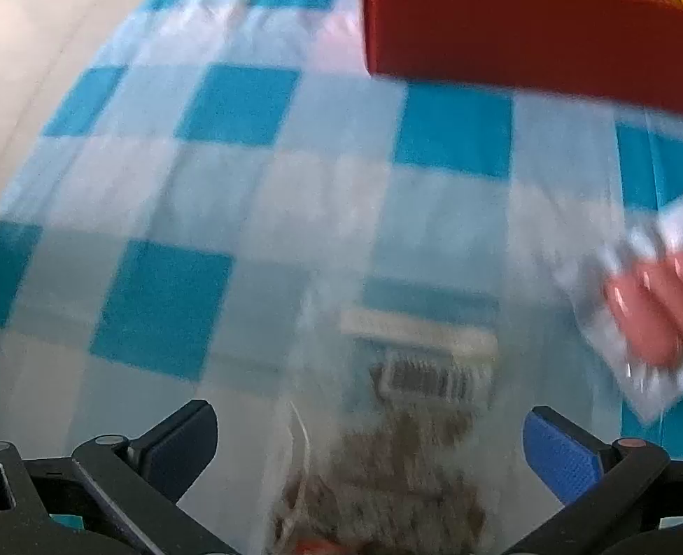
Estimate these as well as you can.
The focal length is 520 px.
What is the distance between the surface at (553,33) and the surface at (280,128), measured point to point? approximately 136 millimeters
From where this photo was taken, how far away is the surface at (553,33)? approximately 209 millimeters
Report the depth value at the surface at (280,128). approximately 243 millimeters
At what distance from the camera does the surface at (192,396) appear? approximately 194 millimeters
